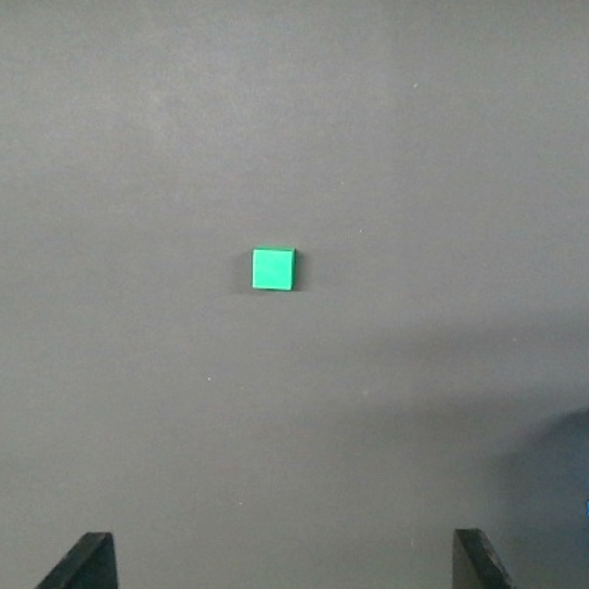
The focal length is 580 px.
**Check whether the green cube measures more than 6 cm from side to side.
Options: No | Yes**
No

**Checking: how far is the green cube from my camera right now?
Options: 100.5 cm | 53.9 cm**
53.9 cm

